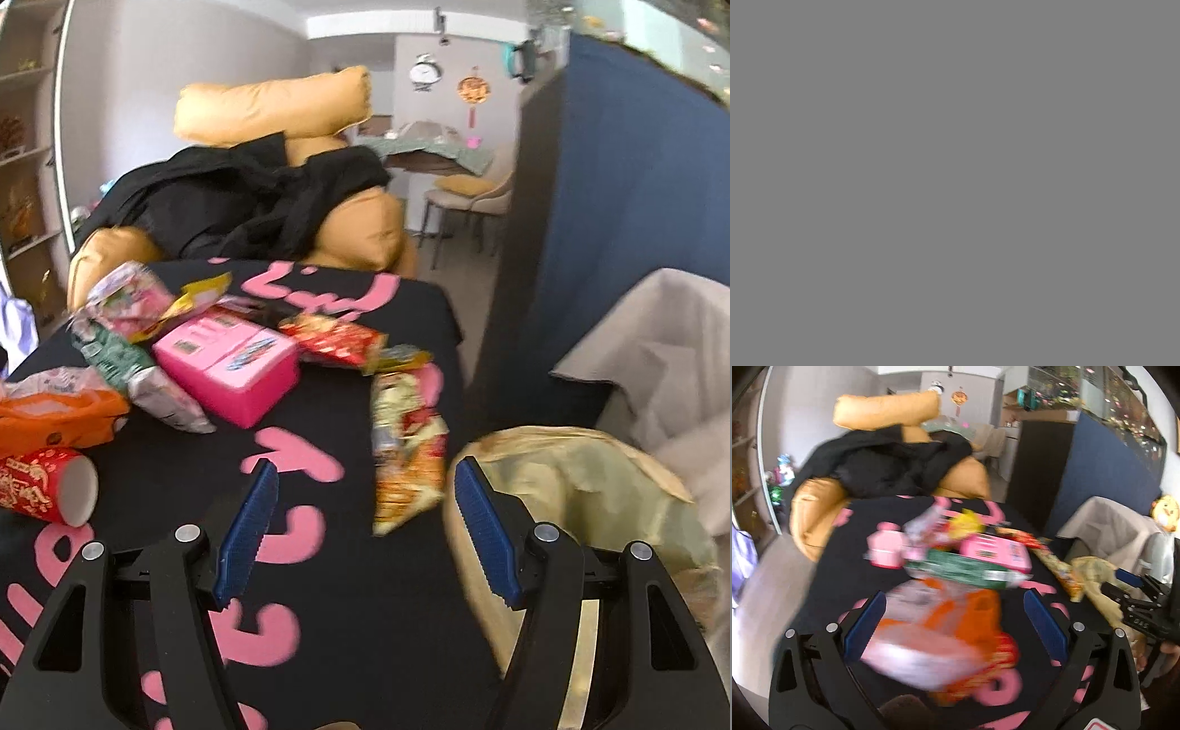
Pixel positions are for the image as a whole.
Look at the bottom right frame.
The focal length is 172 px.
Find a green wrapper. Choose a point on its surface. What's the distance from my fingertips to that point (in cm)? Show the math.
Where the fingertips would meet: at (954, 590), depth ≈ 13.1 cm
Green wrapper: at (964, 570), depth ≈ 21.7 cm
Forward = object depth − fingertip depth = 21.7 − 13.1 = 8.6 cm
Right of the fingertips ≈ 1.3 cm
Down from the fingertips ≈ -0.2 cm
Straight-line distance = √(forward² + right² + down²) = √(8.6² + 1.3² + (-0.2)²) = 8.7 cm
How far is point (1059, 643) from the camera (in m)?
0.061
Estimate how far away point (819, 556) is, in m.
0.250
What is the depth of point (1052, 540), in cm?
57.9
